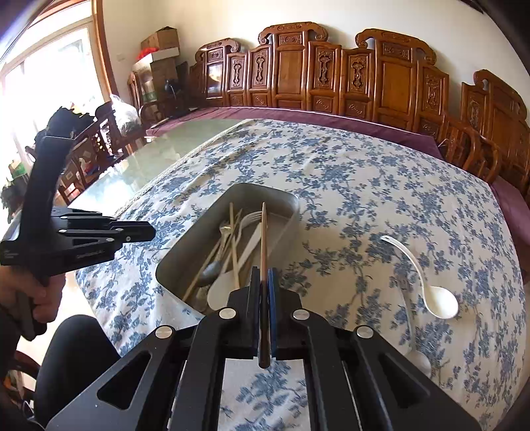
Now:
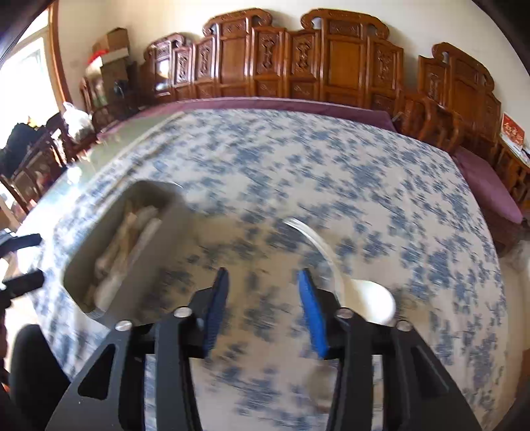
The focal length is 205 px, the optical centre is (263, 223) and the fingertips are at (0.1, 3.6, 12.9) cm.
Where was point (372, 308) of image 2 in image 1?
[442, 307]
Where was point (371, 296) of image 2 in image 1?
[442, 299]
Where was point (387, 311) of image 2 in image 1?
[453, 310]
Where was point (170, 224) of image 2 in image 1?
[290, 230]
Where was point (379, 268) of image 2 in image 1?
[444, 279]
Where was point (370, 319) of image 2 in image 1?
[439, 316]
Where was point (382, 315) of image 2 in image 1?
[450, 313]
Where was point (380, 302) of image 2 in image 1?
[449, 303]
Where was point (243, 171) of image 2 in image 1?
[335, 188]
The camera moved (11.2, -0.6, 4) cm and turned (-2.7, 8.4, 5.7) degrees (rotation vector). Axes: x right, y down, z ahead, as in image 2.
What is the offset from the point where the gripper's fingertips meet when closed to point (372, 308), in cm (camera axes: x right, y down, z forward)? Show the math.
Match in image 1: (442, 307)
Lens distortion: too large to triangulate
Depth by eye ≈ 17.3 cm
Right of the camera ≈ 10.9 cm
Down from the camera ≈ 8.5 cm
Offset = (right, down, depth) - fingertips = (10.9, 8.5, 17.3) - (0.1, 3.6, 12.9) = (10.8, 4.9, 4.4) cm
Would closing now pinch that exact spot? no
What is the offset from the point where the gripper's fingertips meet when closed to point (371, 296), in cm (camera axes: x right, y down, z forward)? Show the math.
Match in image 1: (442, 299)
Lens distortion: too large to triangulate
Depth by eye ≈ 18.3 cm
Right of the camera ≈ 11.2 cm
Down from the camera ≈ 7.6 cm
Offset = (right, down, depth) - fingertips = (11.2, 7.6, 18.3) - (0.1, 3.6, 12.9) = (11.1, 4.0, 5.4) cm
Would closing now pinch that exact spot? no
